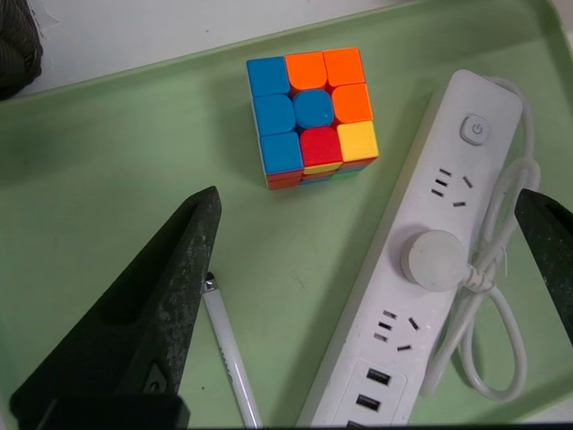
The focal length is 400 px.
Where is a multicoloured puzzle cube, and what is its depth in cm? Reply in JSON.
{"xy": [308, 89], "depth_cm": 19.2}
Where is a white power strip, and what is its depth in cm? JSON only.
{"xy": [372, 372], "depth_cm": 21.0}
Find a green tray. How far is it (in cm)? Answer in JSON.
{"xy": [78, 160], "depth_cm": 22.5}
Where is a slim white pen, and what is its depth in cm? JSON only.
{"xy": [212, 298], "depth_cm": 22.5}
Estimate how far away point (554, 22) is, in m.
0.279
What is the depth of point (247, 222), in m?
0.237
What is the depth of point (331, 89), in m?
0.195
